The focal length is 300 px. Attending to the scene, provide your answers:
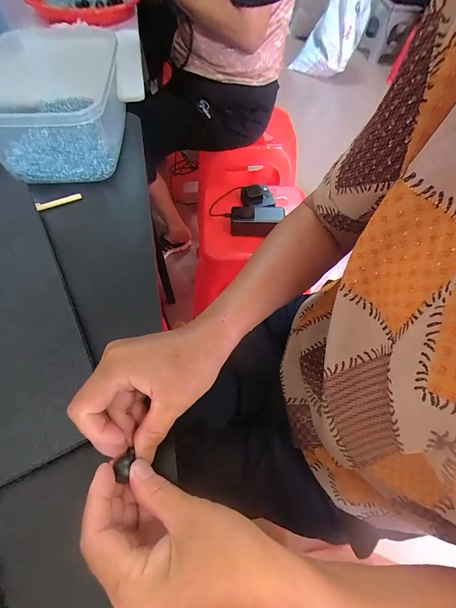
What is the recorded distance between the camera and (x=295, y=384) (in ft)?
1.176

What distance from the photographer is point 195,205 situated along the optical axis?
1561 millimetres

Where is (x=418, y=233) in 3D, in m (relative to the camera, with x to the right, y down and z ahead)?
(0.137, -0.050, 0.212)

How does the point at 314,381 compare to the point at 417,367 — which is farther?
the point at 314,381

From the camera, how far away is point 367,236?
23.3cm

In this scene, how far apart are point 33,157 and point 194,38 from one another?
0.662m

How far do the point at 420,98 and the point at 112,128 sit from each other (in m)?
0.393

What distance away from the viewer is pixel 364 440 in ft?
0.863

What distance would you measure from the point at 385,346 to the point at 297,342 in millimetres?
133

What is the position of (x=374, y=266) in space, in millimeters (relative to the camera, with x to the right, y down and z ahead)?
(121, -30, 242)

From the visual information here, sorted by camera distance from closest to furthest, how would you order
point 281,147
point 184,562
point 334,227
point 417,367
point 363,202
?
1. point 184,562
2. point 417,367
3. point 363,202
4. point 334,227
5. point 281,147

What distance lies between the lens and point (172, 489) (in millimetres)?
190

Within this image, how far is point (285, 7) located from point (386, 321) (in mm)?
857

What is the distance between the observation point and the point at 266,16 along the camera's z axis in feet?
2.329

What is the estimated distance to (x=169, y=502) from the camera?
179mm

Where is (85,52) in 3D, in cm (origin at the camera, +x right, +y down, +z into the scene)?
(-23.4, -41.1, 53.3)

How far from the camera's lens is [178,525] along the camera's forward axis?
0.541 ft

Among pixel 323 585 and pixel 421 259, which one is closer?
pixel 323 585

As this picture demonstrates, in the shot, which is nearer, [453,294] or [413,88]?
[453,294]

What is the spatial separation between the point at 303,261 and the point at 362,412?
0.168 metres

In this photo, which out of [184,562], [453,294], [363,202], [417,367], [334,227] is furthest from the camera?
[334,227]

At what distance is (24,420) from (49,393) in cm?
2.7

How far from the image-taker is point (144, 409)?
24.6cm
